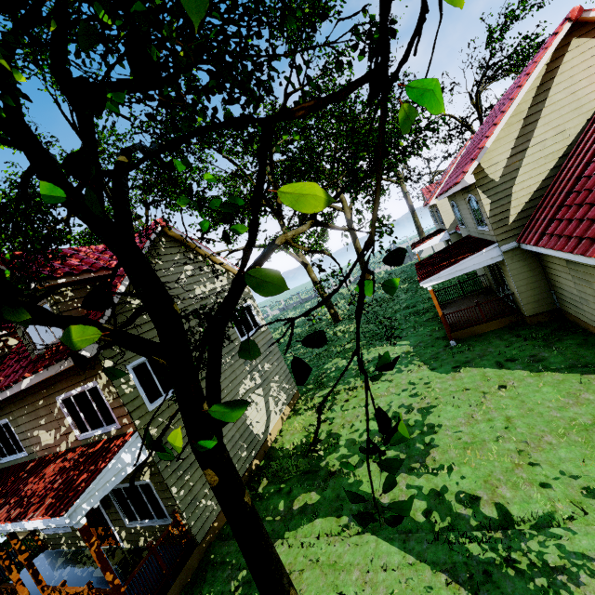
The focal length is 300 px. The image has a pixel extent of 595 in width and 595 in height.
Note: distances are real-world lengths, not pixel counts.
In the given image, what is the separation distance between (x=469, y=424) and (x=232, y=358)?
8.25m

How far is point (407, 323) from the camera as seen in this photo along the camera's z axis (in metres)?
18.6

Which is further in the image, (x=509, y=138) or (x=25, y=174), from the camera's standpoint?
(x=509, y=138)

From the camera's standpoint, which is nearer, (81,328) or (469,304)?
(81,328)

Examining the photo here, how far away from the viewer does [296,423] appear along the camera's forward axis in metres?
12.4

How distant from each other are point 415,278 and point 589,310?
861 inches

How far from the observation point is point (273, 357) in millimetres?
14406

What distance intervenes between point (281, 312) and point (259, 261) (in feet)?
156

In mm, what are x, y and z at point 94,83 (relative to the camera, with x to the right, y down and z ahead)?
(-791, -834, 1158)

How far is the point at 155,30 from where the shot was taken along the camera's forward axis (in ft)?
9.66

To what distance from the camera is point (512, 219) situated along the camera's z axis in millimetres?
11273

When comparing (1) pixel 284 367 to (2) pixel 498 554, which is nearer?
(2) pixel 498 554

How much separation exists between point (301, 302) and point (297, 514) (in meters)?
44.2

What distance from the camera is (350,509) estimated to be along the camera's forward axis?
7375 mm

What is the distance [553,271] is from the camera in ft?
35.0

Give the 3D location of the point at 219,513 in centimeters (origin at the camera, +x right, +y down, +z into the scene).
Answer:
(-231, 642, 884)

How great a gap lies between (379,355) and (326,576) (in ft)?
21.7

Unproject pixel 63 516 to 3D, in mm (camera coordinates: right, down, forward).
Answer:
(-4584, 4292, 5832)

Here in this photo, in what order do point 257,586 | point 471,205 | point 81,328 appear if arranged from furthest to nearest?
point 471,205 > point 257,586 > point 81,328

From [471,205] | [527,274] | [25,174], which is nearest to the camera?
[25,174]

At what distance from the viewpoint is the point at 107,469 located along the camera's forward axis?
22.2ft

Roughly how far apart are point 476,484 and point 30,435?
41.9 feet

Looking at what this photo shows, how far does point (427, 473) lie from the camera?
736 cm
